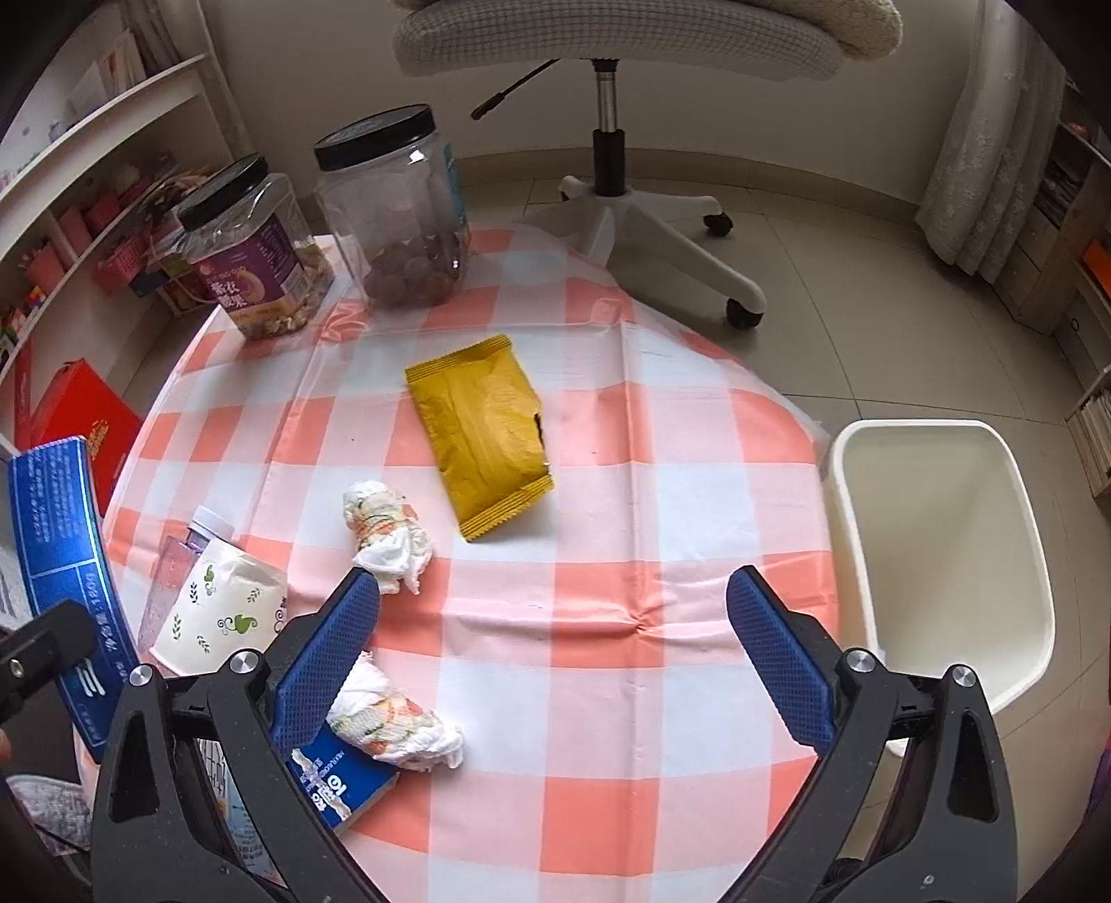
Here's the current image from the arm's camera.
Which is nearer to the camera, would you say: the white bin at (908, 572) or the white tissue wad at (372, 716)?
white tissue wad
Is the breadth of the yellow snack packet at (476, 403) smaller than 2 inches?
No.
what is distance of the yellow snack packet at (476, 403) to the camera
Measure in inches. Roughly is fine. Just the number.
10
